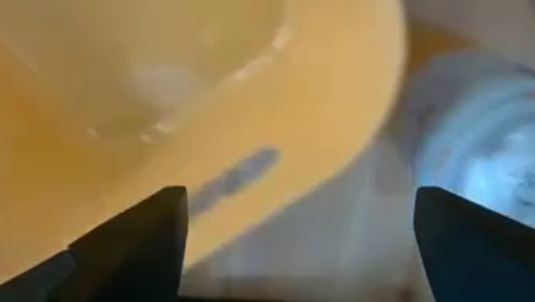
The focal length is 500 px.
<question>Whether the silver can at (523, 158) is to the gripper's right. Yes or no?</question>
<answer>yes</answer>
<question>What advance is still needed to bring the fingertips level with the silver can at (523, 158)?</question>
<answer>4.8cm</answer>
